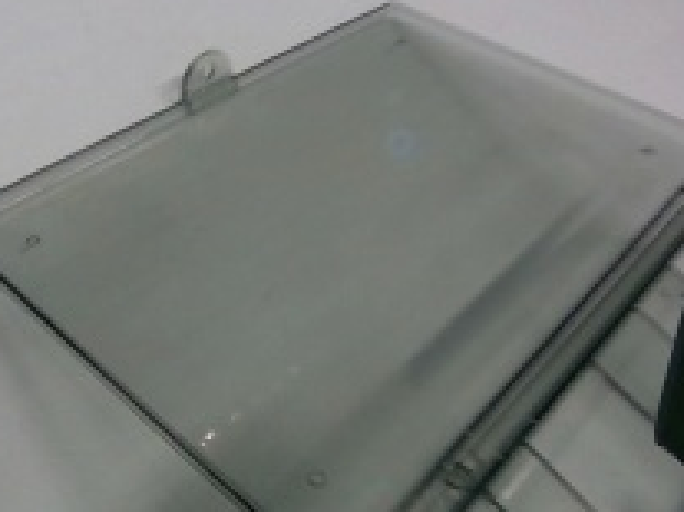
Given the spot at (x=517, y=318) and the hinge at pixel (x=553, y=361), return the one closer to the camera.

Should be the hinge at pixel (x=553, y=361).

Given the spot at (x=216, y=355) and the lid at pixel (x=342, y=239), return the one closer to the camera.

Should be the spot at (x=216, y=355).

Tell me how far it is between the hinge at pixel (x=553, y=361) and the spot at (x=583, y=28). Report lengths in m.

Best guess: 0.212 m.

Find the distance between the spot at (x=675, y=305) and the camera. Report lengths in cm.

Roughly 23.7 cm from the viewpoint.

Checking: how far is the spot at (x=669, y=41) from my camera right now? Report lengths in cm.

Around 33.9 cm.

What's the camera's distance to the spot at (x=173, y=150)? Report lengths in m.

I'd say 0.202 m.

